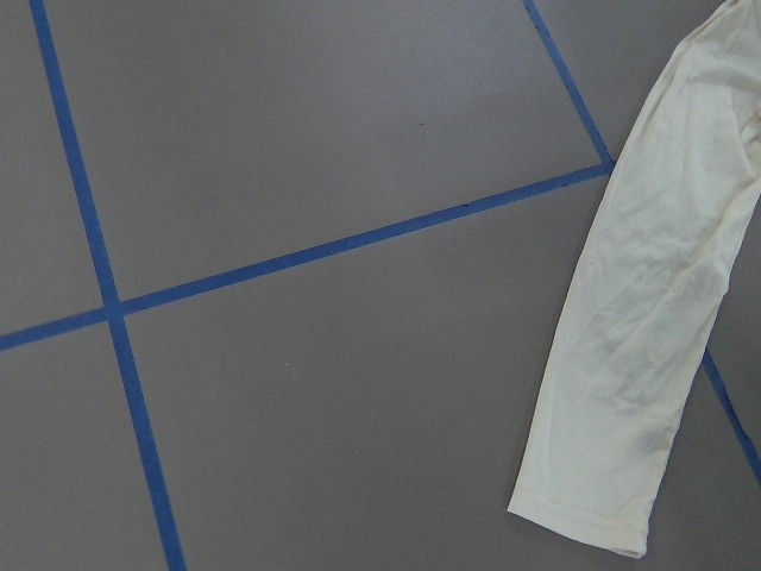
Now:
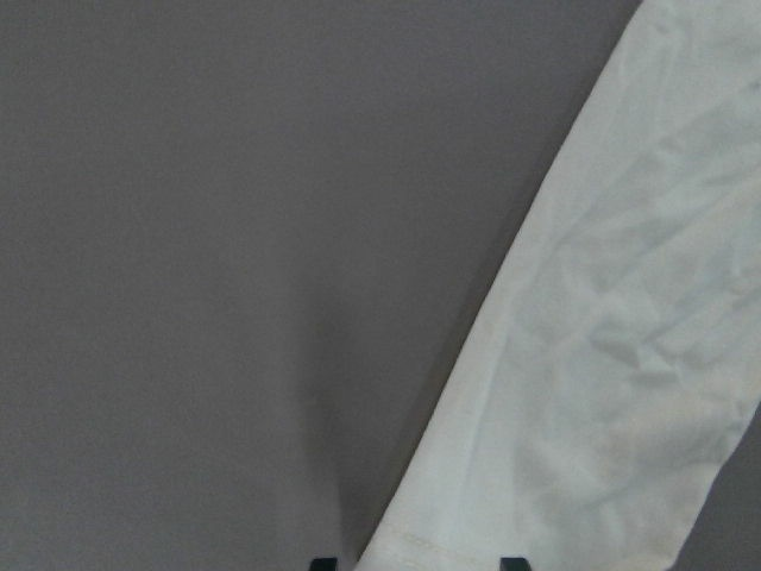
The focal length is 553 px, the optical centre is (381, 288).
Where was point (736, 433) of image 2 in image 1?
[670, 432]
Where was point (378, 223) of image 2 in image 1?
[491, 357]
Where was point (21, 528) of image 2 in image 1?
[374, 496]
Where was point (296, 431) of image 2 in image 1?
[473, 448]
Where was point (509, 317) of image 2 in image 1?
[553, 390]
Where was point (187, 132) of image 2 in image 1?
[415, 332]
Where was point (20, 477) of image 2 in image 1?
[372, 474]
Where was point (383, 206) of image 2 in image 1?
[492, 350]
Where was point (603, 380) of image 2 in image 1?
[601, 414]
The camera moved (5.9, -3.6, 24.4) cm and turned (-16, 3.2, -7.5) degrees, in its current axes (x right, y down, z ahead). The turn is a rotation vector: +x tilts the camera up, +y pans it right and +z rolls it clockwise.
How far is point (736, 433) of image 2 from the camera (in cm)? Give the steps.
Match in image 1: (670, 432)
Lens distortion: small
With the camera's turn undone = (670, 432) rotated by (16, -3.2, 7.5) degrees = (611, 305)
Shift in y = 305 - 433 = -128 px
Pixels from centre = 305 - 288 = 17 px
Depth = (focal length · move down - pixels from centre · move ahead) / shift = (553 · (-3.6) - 17 · 24.4) / (-128) = (-1990.8 - 414.8) / (-128) = -2405.6 / (-128) = 18.8 cm
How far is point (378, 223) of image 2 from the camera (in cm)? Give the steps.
Match in image 1: (491, 357)
Lens distortion: small
With the camera's turn undone = (491, 357) rotated by (16, -3.2, 7.5) degrees = (459, 214)
Shift in x = 459 - 378 = 81 px
Pixels from centre = 459 - 381 = 78 px
Depth = (focal length · move right - pixels from centre · move ahead) / shift = (553 · 5.9 - 78 · 24.4) / 81 = (3262.7 - 1903.2) / 81 = 1359.5 / 81 = 16.8 cm
